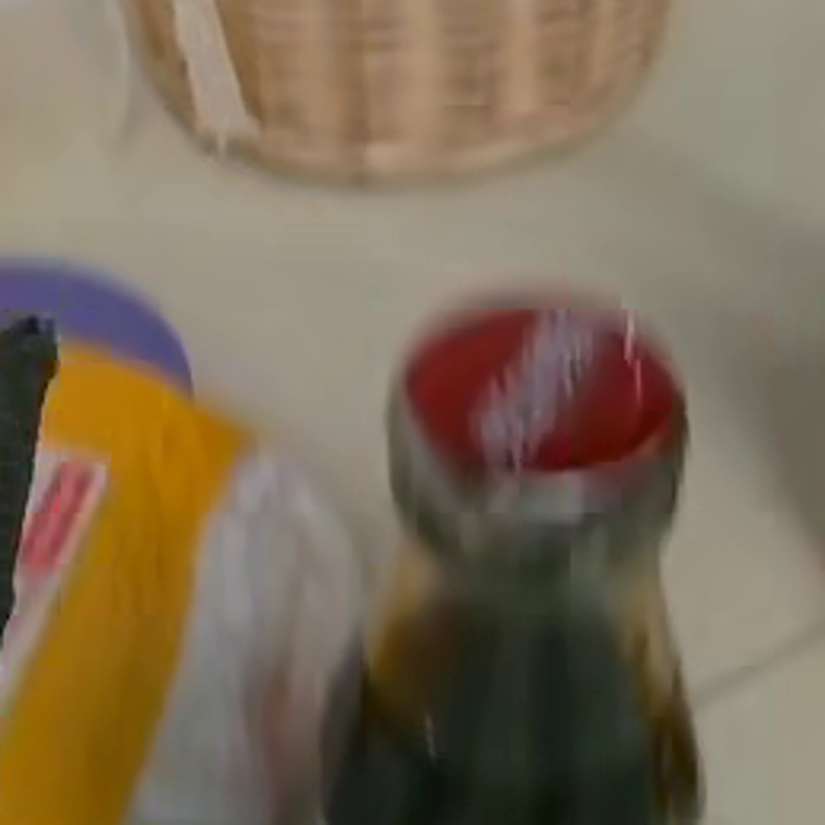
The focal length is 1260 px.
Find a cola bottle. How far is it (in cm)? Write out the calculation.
Location: (511, 801)
Edges: (361, 662), (676, 662)
Size in the image = 676 - 361 = 315 px
True size ≈ 3.7 cm
Depth = focal length * true size / size in the image = 1260 * 3.7 / 315 = 14.8 cm
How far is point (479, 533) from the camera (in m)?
0.12
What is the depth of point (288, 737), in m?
0.20
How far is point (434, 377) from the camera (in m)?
0.12
